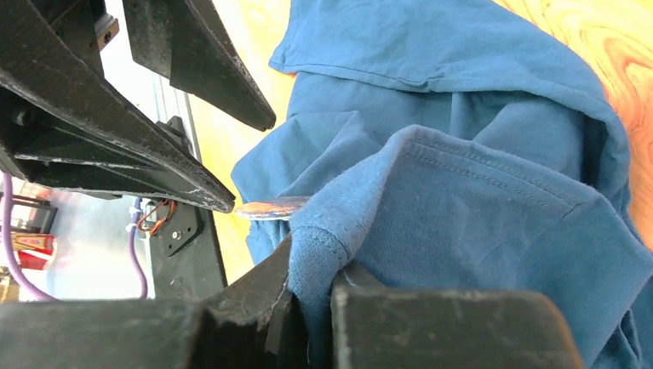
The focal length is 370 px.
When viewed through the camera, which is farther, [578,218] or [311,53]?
[311,53]

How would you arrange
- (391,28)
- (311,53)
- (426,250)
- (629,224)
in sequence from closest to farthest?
(426,250) → (629,224) → (391,28) → (311,53)

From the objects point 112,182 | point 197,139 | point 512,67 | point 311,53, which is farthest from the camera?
point 197,139

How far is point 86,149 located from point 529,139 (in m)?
0.207

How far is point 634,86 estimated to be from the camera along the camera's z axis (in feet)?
0.694

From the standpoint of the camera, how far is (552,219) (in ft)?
0.476

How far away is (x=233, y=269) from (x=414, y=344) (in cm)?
37.6

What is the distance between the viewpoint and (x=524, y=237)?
150mm

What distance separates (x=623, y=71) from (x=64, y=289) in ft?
2.601

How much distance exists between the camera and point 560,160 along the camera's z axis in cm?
18.7

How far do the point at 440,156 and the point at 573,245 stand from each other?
70 millimetres

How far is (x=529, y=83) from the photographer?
8.29 inches

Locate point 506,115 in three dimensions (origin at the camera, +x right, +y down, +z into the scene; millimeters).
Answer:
(103, -40, 208)

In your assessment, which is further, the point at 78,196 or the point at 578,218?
the point at 78,196

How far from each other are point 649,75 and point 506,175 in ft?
0.498

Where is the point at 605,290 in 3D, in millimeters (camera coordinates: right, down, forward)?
(115, 44, 147)

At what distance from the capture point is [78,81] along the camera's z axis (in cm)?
10.5

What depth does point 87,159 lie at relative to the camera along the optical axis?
135 mm

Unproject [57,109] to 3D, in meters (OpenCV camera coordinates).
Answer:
(-0.074, -0.021, 0.101)

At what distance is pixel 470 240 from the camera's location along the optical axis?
5.57 inches

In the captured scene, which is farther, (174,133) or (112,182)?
(174,133)

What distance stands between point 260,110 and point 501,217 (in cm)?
12.0

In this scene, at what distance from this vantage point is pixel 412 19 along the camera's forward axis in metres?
0.296
